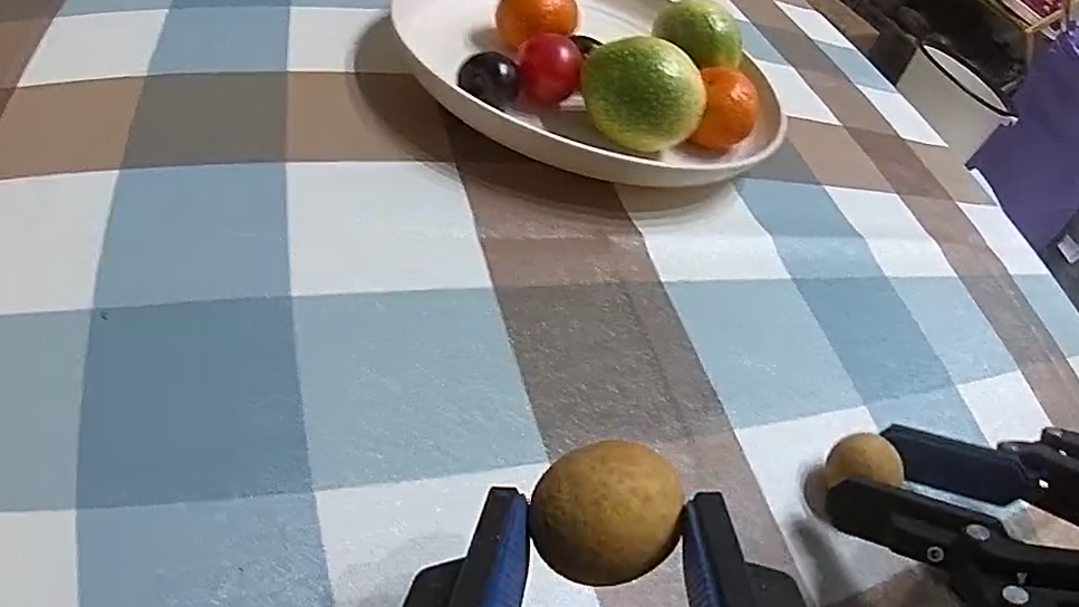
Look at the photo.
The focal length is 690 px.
For the brown round fruit seen at x=608, y=481 versus the checked tablecloth seen at x=176, y=360, closer to the camera is the brown round fruit.
The real width of the brown round fruit seen at x=608, y=481 is roughly 2.7 centimetres.
